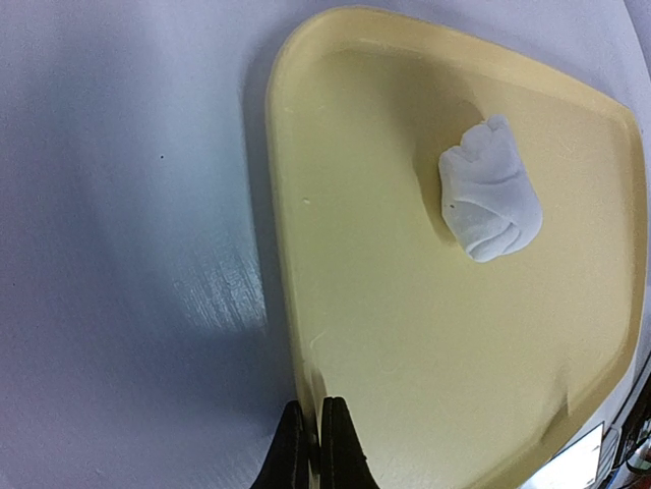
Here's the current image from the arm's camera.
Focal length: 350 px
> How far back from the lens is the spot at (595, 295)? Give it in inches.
6.9 inches.
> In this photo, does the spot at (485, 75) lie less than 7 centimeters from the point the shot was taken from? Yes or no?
No.
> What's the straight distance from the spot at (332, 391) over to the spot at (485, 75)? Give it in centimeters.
13.5 centimeters.
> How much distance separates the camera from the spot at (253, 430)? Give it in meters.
0.095 meters.
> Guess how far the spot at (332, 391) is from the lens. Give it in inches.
4.0 inches.
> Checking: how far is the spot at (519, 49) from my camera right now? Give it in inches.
5.4 inches.
